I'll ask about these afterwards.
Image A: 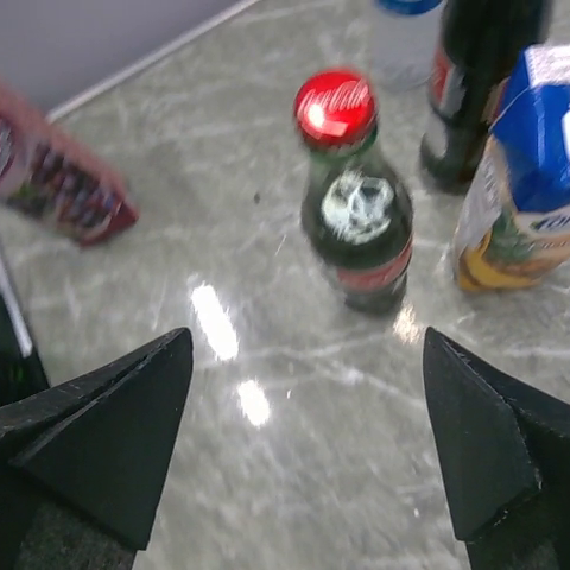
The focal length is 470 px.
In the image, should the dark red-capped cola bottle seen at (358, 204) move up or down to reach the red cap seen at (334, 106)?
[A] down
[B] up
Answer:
B
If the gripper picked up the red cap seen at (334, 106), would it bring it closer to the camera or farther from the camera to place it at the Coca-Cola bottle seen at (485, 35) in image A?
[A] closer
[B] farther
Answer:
B
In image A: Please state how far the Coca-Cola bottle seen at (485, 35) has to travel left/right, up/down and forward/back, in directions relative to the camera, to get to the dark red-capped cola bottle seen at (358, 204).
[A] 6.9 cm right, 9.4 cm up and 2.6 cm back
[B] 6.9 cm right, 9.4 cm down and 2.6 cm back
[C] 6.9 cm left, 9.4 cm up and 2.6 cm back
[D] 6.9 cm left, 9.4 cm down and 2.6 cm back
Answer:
D
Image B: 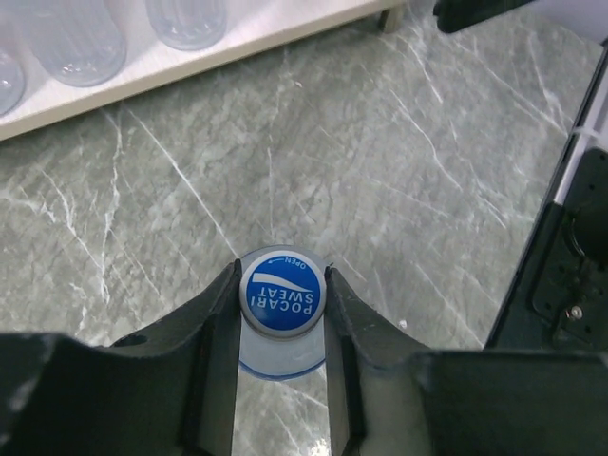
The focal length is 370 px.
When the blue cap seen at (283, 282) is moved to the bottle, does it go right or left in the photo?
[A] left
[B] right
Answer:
A
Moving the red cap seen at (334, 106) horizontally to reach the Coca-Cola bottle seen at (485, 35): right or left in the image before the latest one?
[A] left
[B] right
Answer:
B
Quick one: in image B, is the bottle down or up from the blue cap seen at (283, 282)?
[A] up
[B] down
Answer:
A
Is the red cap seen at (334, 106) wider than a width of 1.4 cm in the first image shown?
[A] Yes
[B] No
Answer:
A
